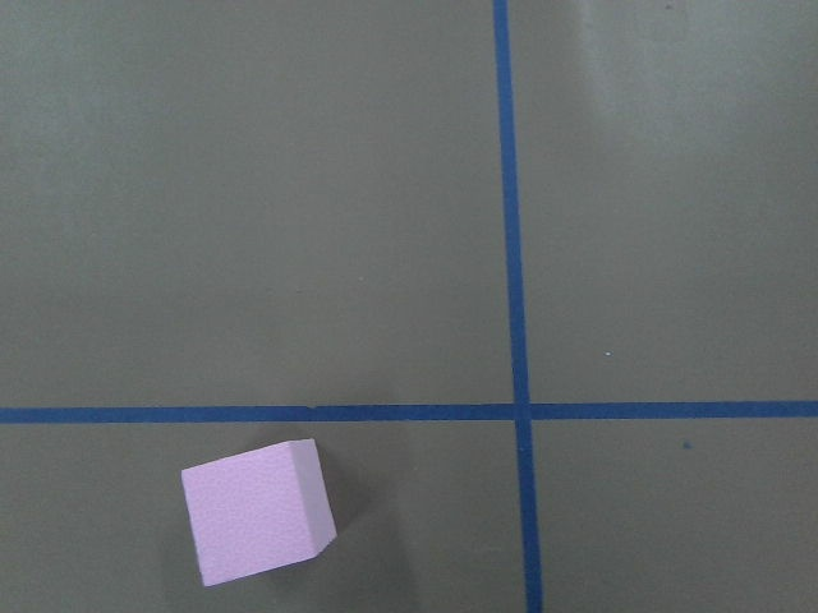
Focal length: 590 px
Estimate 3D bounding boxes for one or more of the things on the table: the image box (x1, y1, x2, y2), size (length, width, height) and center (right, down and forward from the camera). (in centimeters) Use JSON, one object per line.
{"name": "pink cube", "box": [181, 439, 336, 586], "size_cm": [6.4, 6.0, 6.5], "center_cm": [-8.1, 11.4, 34.2]}

